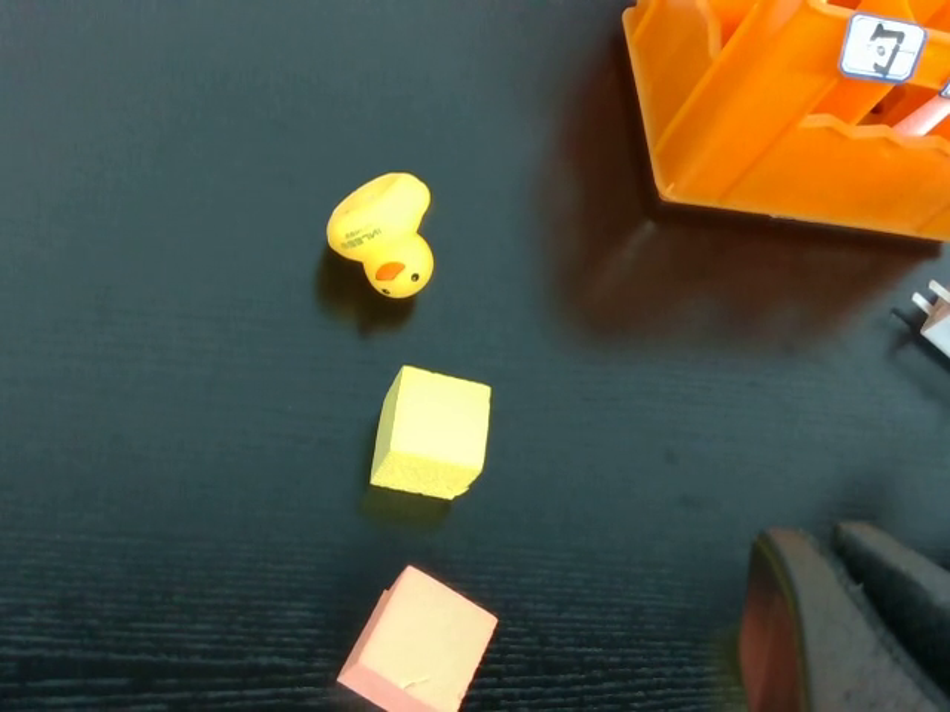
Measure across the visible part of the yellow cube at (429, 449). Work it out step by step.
Physical size: about 4.8 cm
Edge pixels: (421, 493), (445, 375)
Size in pixels = sqrt((445 - 421)^2 + (493 - 375)^2) = 120 px
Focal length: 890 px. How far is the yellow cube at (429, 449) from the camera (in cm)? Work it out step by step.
Distance from the camera = focal length * physical size / size in pixels = 890 * 4.8 / 120 = 35.6 cm
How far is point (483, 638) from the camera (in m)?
0.302
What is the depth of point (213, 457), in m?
0.342
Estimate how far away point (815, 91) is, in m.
0.405
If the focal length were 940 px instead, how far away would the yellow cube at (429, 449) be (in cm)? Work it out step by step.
Distance from the camera = focal length * physical size / size in pixels = 940 * 4.8 / 120 = 37.6 cm
